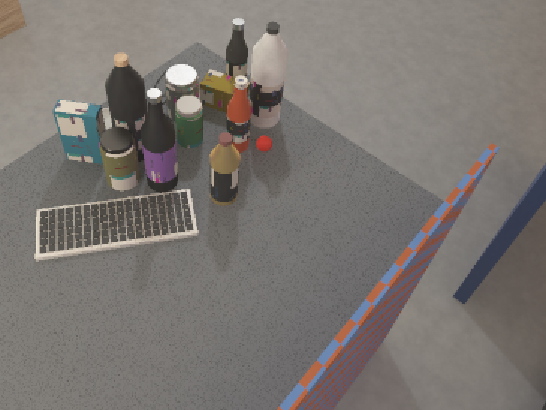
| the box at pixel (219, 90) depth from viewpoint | 1.52 metres |
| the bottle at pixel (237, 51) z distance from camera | 1.50 metres |
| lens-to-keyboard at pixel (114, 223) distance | 1.33 metres |
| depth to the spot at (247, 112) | 1.39 metres |
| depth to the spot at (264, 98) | 1.47 metres |
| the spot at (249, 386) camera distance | 1.17 metres |
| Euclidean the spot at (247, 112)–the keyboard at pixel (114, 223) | 0.41 metres |
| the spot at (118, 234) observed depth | 1.32 metres |
